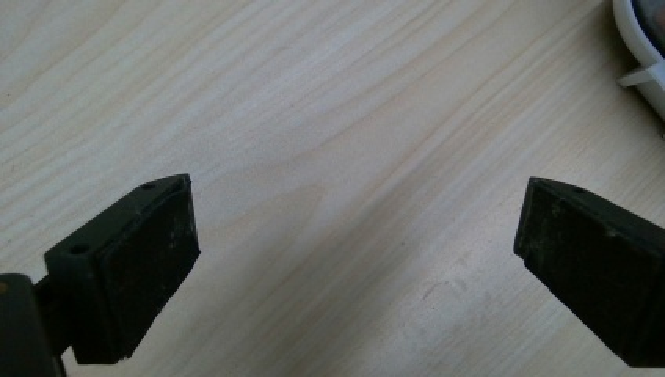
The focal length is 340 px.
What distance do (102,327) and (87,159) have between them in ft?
0.301

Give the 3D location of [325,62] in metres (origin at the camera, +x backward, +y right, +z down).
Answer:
(-0.143, -0.003, -0.053)

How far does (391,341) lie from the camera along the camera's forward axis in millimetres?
128

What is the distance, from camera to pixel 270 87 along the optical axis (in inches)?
5.48

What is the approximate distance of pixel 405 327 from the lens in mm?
129

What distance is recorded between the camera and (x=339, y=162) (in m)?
0.137

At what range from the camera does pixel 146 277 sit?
72 mm

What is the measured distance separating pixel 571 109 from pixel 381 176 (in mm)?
93

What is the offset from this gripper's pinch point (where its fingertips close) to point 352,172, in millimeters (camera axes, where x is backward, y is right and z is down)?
(-25, -2, -9)

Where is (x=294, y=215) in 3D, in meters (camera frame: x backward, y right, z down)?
(-0.132, -0.015, 0.010)

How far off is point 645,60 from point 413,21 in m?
0.098

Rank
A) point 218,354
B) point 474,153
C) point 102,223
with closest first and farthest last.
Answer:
point 102,223 → point 218,354 → point 474,153

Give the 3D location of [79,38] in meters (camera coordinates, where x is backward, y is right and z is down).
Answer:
(-0.135, -0.101, -0.060)

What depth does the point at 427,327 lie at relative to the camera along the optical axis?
13.0 centimetres

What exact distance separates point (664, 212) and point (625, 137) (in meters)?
0.036

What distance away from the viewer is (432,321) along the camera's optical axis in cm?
13.1

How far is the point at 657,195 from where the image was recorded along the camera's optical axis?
14.8 centimetres

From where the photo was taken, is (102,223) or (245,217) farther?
(245,217)

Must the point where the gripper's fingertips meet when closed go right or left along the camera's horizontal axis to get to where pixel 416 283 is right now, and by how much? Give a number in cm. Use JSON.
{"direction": "right", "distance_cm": 2.3}

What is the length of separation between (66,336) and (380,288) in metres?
0.097

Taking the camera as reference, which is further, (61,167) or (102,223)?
(61,167)

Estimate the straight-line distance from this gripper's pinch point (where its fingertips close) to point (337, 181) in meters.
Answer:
0.026

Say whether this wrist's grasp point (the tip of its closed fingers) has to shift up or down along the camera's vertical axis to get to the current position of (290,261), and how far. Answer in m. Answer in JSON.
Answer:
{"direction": "down", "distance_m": 0.026}

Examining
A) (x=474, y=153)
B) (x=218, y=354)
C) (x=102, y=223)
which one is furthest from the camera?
(x=474, y=153)

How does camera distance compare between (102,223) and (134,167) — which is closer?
(102,223)

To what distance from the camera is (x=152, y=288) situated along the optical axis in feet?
0.245

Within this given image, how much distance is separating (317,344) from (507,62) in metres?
0.144
